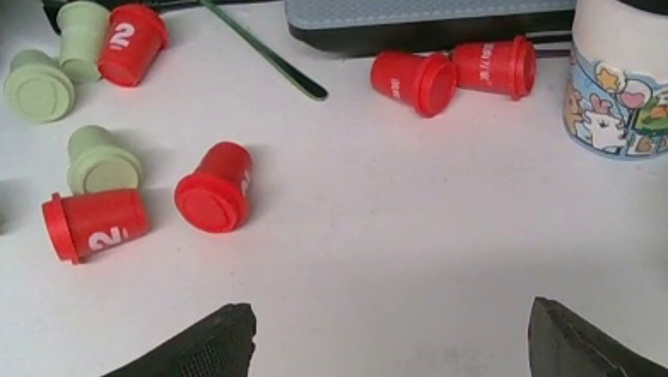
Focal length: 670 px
State the lateral offset of the lidded paper cup at pixel (x=667, y=14) with respect to the gripper tips. Round it. -> Right by 5 in.
For this image, determine the depth of the lidded paper cup at pixel (x=667, y=14). Round it. -> 11 in.
